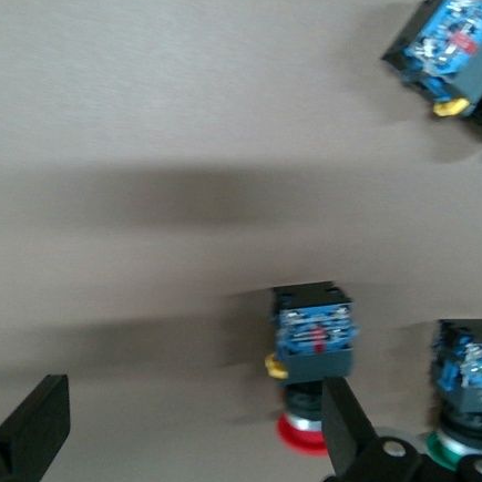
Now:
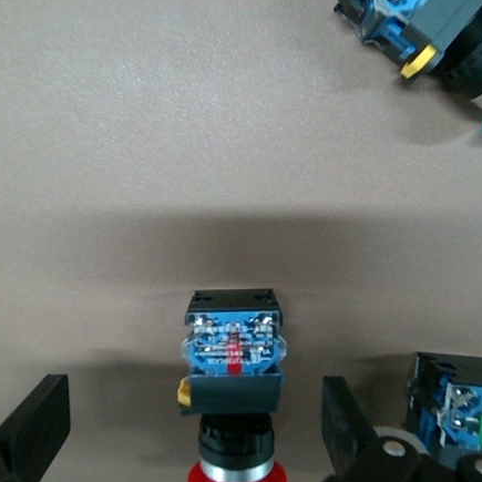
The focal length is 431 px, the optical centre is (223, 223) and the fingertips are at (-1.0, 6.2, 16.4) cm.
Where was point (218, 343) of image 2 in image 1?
[306, 330]
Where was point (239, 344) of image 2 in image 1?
[322, 329]
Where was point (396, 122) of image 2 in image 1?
[425, 146]
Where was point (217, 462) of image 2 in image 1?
[305, 416]
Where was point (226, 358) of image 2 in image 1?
[313, 341]
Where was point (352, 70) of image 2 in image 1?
[393, 106]
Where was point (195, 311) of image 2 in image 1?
[287, 308]
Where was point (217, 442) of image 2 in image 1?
[306, 402]
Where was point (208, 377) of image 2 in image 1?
[300, 356]
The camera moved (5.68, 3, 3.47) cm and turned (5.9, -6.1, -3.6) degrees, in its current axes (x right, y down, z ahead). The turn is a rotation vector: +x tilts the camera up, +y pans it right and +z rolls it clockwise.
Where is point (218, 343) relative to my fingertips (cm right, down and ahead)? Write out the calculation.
Same point in image 1: (306, 330)
Lens distortion: small
Corrected for the turn = (306, 330) rotated by (-5.9, 6.1, 3.6) degrees = (350, 389)
Shift in x = 350 − 218 = 132 px
Pixels from centre = 350 − 223 = 127 px
Depth = (focal length × move right − pixels from centre × move ahead) / shift = (431 × 5.68 − 127 × 3.47) / 132 = (2448.08 − 440.69) / 132 = 2007.39 / 132 = 15.2 cm
Right of the camera = (x − centre x) × depth / focal length = (218 − 223) × 15.2 / 431 = -0.2 cm
Down from the camera = (y − centre y) × depth / focal length = (343 − 223) × 15.2 / 431 = 4.2 cm
Offset = (right, down, depth) − fingertips = (-0.2, 4.2, 15.2) − (-1.0, 6.2, 16.4) = (0.8, -2.0, -1.2) cm
Between the fingers? no
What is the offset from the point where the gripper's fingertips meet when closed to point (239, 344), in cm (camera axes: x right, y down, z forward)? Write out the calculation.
Same point in image 1: (322, 329)
Lens distortion: small
Corrected for the turn = (322, 329) rotated by (-5.9, 6.1, 3.6) degrees = (367, 390)
Shift in x = 367 − 239 = 128 px
Pixels from centre = 367 − 223 = 144 px
Depth = (focal length × move right − pixels from centre × move ahead) / shift = (431 × 5.68 − 144 × 3.47) / 128 = (2448.08 − 499.68) / 128 = 1948.4 / 128 = 15.2 cm
Right of the camera = (x − centre x) × depth / focal length = (239 − 223) × 15.2 / 431 = 0.6 cm
Down from the camera = (y − centre y) × depth / focal length = (344 − 223) × 15.2 / 431 = 4.3 cm
Offset = (right, down, depth) − fingertips = (0.6, 4.3, 15.2) − (-1.0, 6.2, 16.4) = (1.6, -1.9, -1.2) cm
Between the fingers? no
